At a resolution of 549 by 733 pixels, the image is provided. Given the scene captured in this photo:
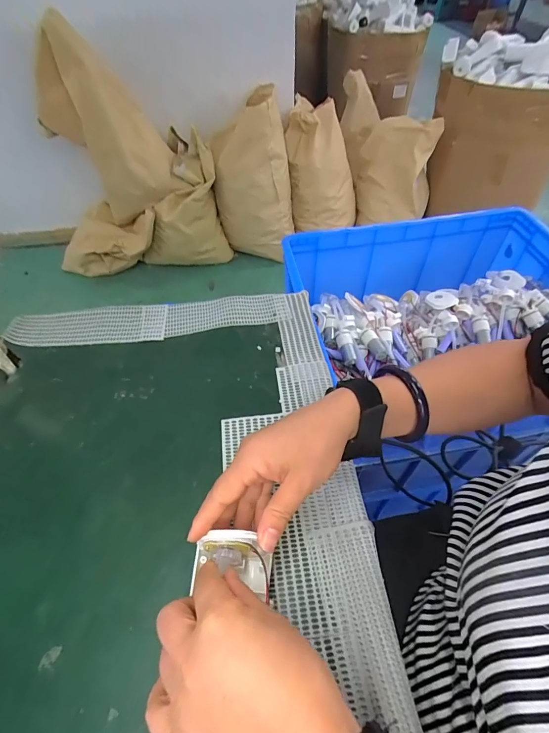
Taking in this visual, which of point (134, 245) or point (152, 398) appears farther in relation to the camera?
point (134, 245)

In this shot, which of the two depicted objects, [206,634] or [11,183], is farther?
[11,183]

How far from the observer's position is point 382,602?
30.3 cm

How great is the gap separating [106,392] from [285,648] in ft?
1.115

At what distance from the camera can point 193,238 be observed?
5.484 feet

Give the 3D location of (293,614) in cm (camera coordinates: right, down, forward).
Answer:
(1.5, 20.0, 29.7)

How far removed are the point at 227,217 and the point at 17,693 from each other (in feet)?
5.523

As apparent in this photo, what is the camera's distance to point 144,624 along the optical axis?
11.66 inches

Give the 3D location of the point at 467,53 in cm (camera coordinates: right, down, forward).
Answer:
(72.9, -118.2, 139.3)

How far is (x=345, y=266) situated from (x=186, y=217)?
1056 millimetres

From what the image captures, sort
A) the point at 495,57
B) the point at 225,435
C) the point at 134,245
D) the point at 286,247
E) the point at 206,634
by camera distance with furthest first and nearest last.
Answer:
the point at 134,245 > the point at 495,57 > the point at 286,247 > the point at 225,435 > the point at 206,634

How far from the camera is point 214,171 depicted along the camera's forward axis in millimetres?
1535

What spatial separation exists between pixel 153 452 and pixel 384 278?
0.647 m

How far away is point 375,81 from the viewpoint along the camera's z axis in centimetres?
204.4

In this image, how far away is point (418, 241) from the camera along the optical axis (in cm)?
77.7

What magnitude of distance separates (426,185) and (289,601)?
1826 mm

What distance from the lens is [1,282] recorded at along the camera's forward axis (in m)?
1.799

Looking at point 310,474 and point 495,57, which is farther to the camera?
point 495,57

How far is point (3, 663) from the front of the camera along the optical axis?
0.919 ft

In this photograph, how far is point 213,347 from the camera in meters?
0.485

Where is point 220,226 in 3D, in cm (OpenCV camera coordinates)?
(-25.3, -65.4, 171.7)

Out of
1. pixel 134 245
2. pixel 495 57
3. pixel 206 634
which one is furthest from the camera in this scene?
pixel 134 245

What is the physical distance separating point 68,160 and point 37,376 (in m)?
1.787
